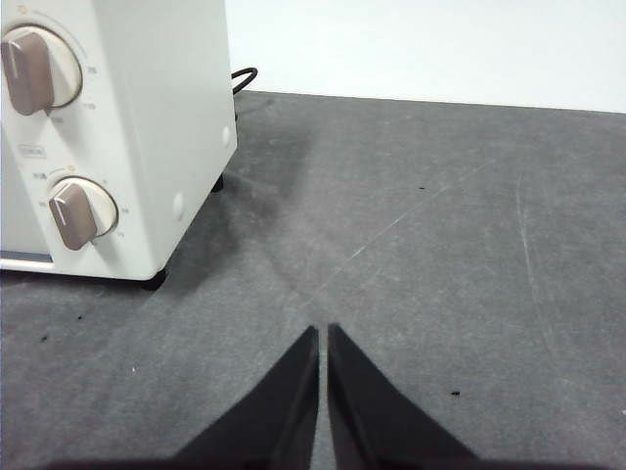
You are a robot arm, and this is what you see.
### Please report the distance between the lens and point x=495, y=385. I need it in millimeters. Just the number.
252

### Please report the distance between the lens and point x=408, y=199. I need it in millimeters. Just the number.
430

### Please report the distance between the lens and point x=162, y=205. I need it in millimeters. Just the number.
269

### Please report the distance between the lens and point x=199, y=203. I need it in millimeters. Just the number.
335

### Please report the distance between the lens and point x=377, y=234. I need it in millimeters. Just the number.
377

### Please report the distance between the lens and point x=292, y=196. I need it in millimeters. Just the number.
424

